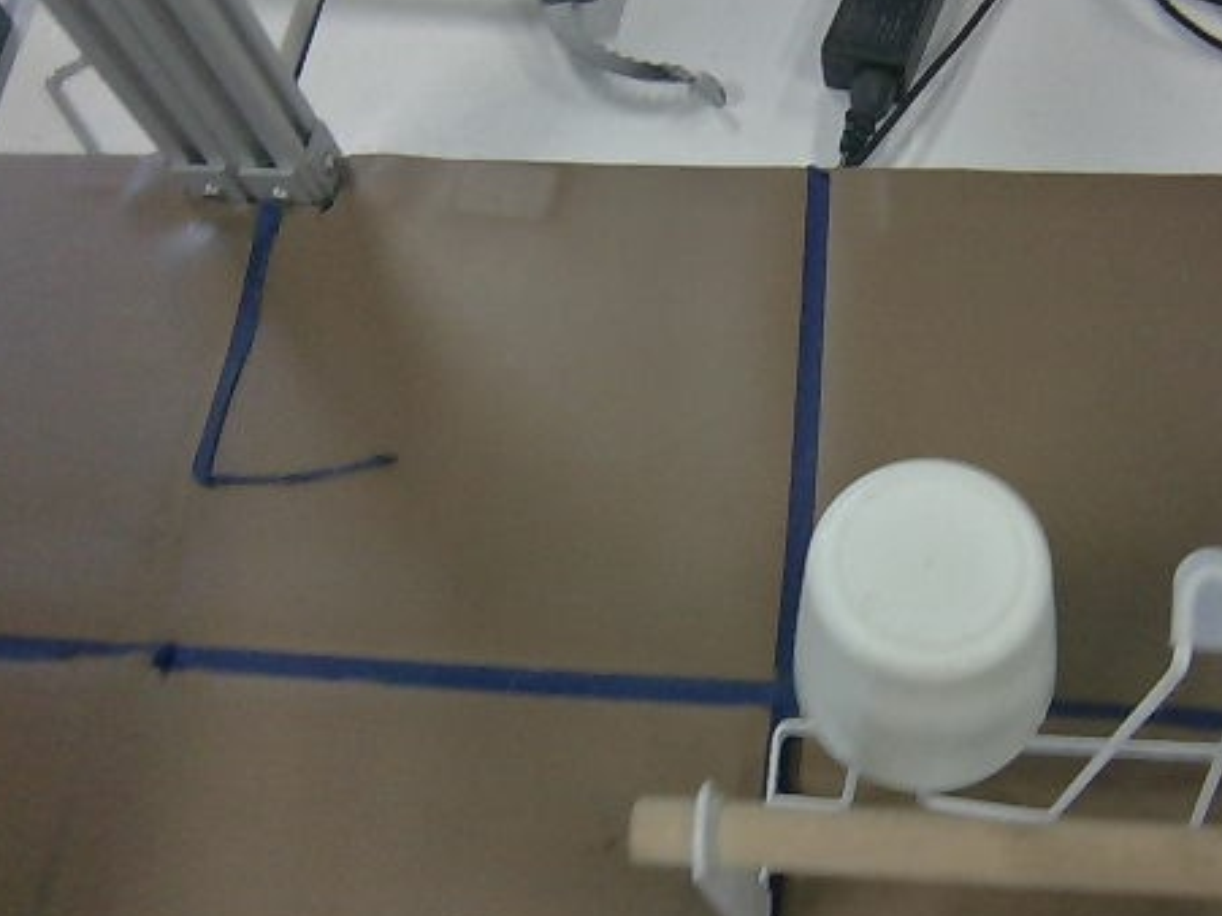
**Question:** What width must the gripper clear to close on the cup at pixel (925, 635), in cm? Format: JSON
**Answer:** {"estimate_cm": 6.0}

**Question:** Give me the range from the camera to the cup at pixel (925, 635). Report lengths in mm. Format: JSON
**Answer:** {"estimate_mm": 288}

